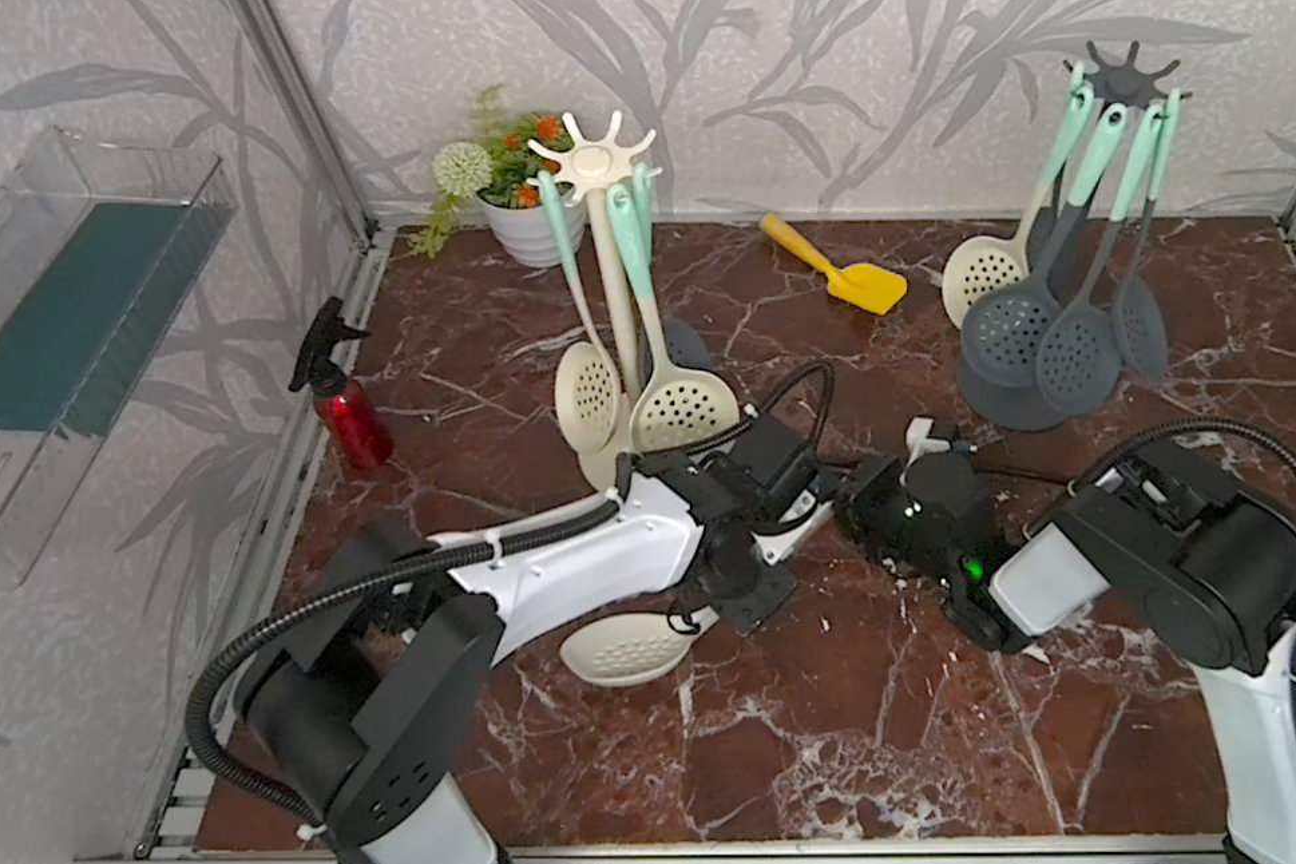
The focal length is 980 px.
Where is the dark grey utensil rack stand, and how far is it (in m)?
(1130, 83), 0.772 m
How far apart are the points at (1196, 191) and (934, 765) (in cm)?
78.9
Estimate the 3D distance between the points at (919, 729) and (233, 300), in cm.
79.0
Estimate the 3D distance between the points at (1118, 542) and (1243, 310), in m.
0.674
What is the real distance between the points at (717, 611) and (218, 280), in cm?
61.2
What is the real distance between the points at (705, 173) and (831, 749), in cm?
67.7
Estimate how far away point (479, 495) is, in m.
0.993
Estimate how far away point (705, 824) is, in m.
0.799
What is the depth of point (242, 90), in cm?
102.5
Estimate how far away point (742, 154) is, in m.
1.197
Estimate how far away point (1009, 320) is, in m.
0.951
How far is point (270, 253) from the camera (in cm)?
108.5
